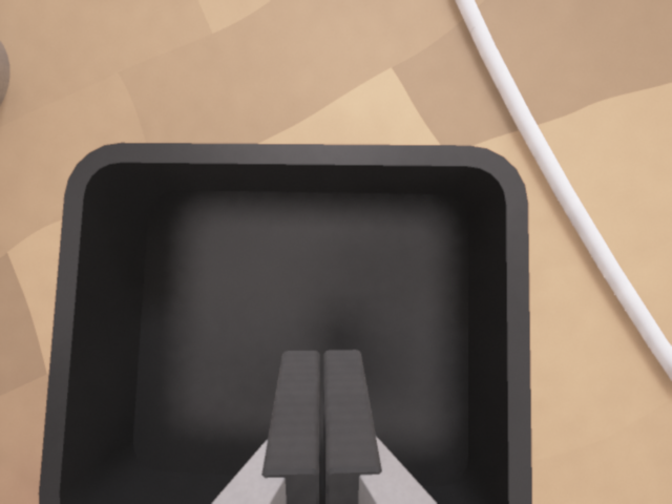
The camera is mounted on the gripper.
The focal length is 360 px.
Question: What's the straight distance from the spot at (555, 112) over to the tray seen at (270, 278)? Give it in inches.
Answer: Roughly 4.6 inches in a straight line.

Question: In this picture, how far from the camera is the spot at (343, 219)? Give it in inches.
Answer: The depth is 4.9 inches.

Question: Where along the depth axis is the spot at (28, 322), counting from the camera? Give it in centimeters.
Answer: I'd estimate 13.0 centimeters.

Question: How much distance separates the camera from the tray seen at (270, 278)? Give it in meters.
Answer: 0.124 meters or so.

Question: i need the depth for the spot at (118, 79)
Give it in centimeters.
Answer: 13.5 centimeters from the camera.

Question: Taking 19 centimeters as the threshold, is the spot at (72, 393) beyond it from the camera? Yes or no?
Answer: no

